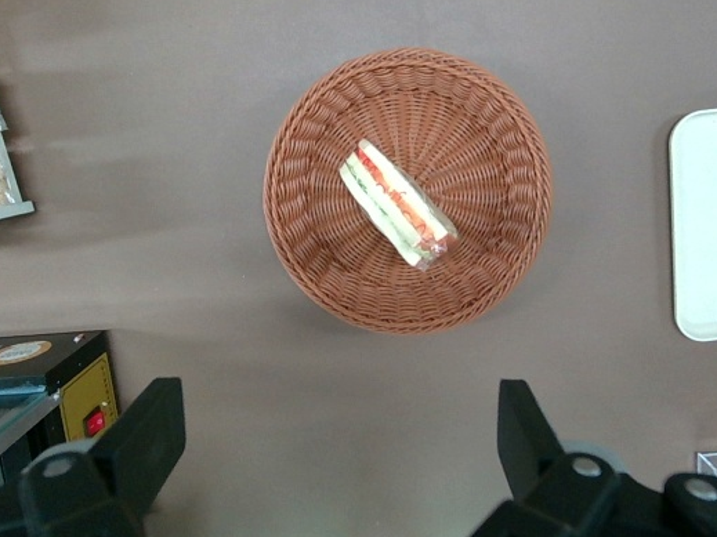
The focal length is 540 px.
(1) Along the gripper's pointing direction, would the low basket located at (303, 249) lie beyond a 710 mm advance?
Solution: No.
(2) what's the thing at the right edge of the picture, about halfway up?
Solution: it's part of a flat white object with rounded corners, maybe a tray or a lid.
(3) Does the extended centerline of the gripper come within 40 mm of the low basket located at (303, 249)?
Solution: No.
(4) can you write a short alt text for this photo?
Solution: a wrapped sandwich sits in a round wicker basket on a grey surface, with black gripper parts at the bottom of the view.
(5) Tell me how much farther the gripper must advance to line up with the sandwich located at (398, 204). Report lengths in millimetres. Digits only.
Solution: 344
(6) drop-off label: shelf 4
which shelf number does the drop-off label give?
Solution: the label says shelf 4.
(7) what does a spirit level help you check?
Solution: it helps you check whether a surface is perfectly horizontal or vertical.
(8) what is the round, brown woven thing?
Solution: it's a wicker basket.
